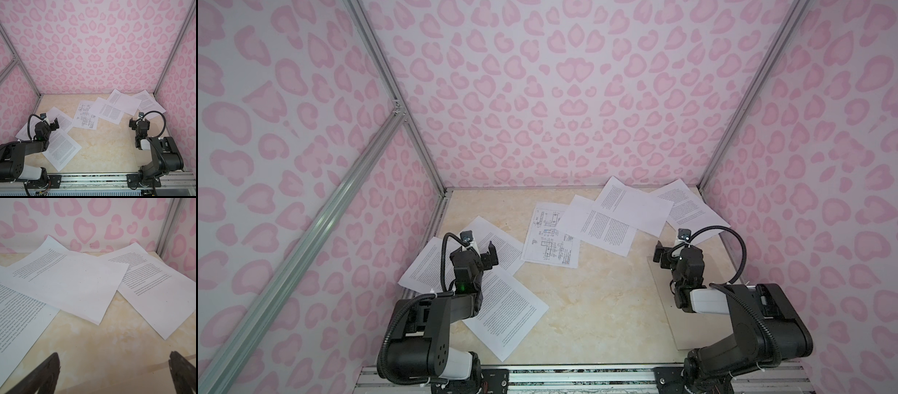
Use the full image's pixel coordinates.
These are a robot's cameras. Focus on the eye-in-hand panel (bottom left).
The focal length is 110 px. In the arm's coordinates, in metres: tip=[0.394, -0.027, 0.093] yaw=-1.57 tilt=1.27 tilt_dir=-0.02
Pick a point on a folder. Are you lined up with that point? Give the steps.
Folder: at (128, 384)
Where the gripper would land, going straight down: (110, 381)
Gap right in the image ≈ 0.025 m
Gap up in the image ≈ -0.003 m
Image right, in the arm's axes = (cos(yaw), sin(yaw)) = (cos(-1.57), sin(-1.57)) = (0.001, -1.000)
Image up, in the arm's axes = (-sin(yaw), cos(yaw)) = (1.000, 0.001)
Move = gap right · image right + gap up · image up = 0.025 · (0.001, -1.000) + (-0.003) · (1.000, 0.001) = (-0.003, -0.025) m
New position = tip + move = (0.394, -0.027) + (-0.003, -0.025) = (0.391, -0.052) m
Distance to move = √((-0.003)² + (-0.025)²) = 0.025 m
Lined up (within 0.02 m)? 0.025 ≥ 0.02, so no
